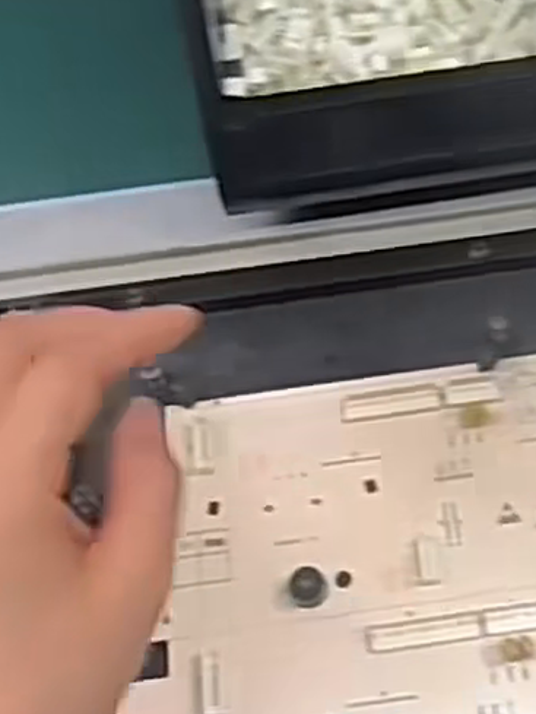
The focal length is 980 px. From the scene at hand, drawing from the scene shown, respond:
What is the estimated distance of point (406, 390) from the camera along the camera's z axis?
0.36m

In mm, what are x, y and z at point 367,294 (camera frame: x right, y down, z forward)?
(39, -24, 378)

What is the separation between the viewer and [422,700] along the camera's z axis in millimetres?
318

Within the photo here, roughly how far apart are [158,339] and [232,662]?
0.12 metres

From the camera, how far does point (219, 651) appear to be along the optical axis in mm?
332

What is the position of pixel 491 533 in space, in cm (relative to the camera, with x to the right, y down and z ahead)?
(7.8, 6.1, 33.5)

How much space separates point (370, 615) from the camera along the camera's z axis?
0.33 m

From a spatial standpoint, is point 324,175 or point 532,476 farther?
point 324,175

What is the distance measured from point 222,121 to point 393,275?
87 mm

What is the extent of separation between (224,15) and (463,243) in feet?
0.42

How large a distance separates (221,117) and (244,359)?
9.1cm

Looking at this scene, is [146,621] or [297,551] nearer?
[146,621]

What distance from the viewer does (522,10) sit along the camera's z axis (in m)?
0.36

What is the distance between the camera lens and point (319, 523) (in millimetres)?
350

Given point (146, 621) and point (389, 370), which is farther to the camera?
point (389, 370)

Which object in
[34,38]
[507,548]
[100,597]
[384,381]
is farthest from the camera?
[34,38]

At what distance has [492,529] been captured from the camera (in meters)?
0.34

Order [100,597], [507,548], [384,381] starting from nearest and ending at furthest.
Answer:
[100,597] → [507,548] → [384,381]

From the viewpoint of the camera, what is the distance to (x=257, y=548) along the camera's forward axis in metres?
0.35

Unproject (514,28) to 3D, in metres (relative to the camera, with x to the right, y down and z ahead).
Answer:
(0.095, -0.127, 0.365)

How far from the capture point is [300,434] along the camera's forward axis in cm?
36.3

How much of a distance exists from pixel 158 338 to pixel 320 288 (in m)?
0.12

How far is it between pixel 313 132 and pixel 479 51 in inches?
2.82
